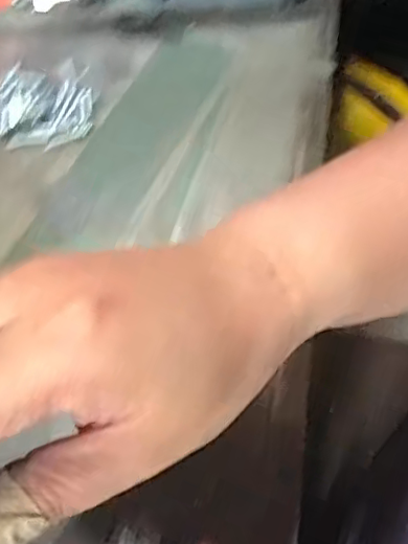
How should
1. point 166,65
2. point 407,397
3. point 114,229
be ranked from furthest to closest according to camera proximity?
point 407,397 > point 166,65 > point 114,229

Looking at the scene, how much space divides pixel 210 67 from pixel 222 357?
0.915ft

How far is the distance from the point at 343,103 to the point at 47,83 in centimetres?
54.7

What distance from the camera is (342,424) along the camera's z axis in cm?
50.3

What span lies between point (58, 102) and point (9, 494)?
0.28m

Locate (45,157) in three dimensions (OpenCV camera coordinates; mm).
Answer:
(-96, -70, 377)

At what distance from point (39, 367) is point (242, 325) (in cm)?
6.2

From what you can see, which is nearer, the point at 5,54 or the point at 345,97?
the point at 5,54

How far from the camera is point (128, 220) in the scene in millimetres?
343

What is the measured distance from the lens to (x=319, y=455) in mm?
504

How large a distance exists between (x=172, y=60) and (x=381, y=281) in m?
0.25

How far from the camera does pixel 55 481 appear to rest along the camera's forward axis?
16.6 centimetres

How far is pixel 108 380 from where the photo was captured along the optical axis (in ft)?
0.51

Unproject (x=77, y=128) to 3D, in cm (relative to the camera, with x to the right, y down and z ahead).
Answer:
(-7.7, -8.9, 38.1)

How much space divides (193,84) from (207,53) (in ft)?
0.11

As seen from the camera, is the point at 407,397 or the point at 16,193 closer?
the point at 16,193

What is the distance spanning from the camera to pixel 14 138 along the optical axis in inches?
15.03

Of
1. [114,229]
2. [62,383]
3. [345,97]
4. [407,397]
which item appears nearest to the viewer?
[62,383]

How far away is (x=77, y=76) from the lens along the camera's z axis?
403mm

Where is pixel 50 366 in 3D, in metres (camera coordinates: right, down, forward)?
(-0.036, 0.022, 0.149)

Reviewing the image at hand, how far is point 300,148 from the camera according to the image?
1.215ft

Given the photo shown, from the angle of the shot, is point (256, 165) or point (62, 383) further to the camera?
point (256, 165)

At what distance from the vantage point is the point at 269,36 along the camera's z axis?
0.42 metres
